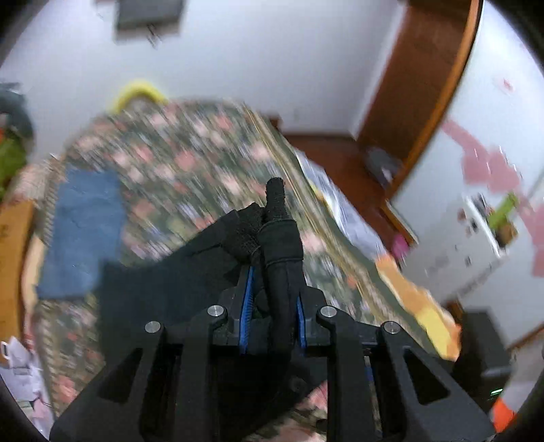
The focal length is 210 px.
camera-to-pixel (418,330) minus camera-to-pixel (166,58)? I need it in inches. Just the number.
-23.0
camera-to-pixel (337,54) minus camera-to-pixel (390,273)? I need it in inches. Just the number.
36.9
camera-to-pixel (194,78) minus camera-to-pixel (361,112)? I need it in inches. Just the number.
-36.1
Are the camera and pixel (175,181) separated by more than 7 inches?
yes
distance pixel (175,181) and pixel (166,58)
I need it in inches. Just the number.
44.8
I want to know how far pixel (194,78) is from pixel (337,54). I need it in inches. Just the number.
48.7
